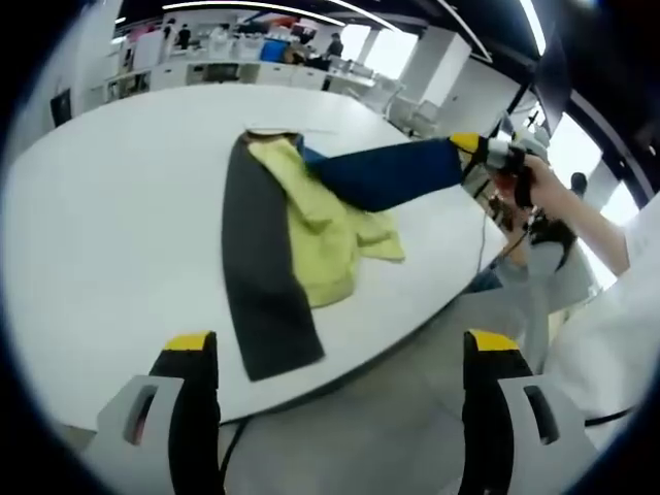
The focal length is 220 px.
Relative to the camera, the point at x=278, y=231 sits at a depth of 29.5 cm.
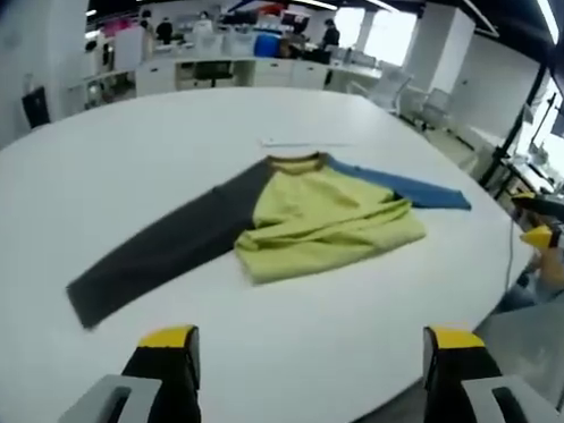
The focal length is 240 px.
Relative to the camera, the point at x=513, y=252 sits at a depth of 42.0 cm.
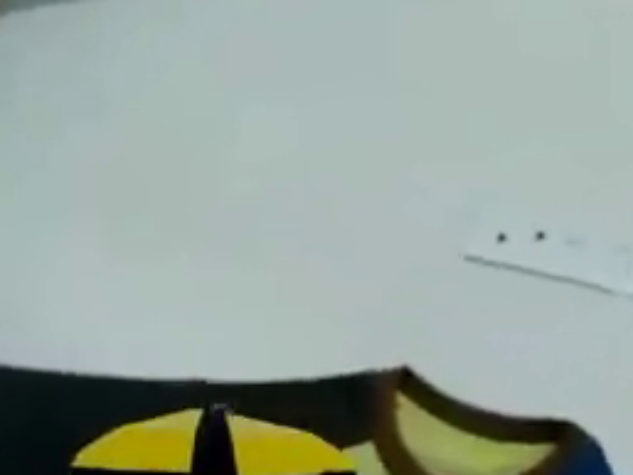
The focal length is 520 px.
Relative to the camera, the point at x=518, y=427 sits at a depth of 30.1 cm.
